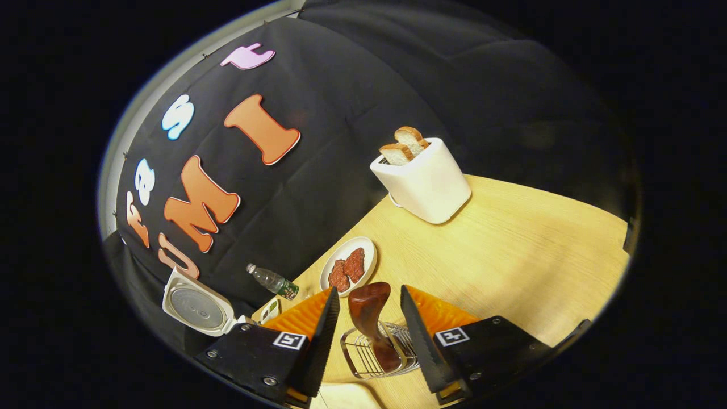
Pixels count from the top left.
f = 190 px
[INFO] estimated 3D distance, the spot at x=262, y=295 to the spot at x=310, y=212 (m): 0.539
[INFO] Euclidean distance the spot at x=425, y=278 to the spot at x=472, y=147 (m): 0.603
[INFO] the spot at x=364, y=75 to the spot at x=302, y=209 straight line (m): 0.622
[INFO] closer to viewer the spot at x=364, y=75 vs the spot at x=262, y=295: spot at x=364, y=75
